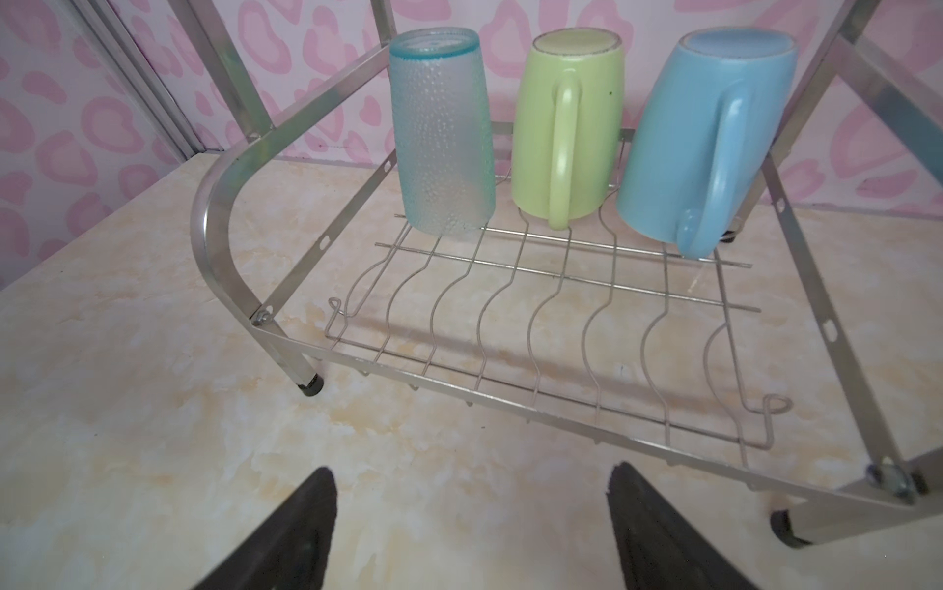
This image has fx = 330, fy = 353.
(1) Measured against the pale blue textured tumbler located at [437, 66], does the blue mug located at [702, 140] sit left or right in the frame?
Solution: Right
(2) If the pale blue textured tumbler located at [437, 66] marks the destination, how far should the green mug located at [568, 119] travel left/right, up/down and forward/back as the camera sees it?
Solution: Left: 80mm, up: 25mm, back: 9mm
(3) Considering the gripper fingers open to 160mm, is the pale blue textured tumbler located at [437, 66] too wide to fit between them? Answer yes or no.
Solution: No
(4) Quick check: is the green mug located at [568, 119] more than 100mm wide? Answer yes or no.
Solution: No
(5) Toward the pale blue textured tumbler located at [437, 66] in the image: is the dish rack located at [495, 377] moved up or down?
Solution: Up
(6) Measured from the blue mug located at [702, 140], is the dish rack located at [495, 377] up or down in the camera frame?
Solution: Down
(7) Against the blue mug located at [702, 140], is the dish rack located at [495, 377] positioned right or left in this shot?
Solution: Left
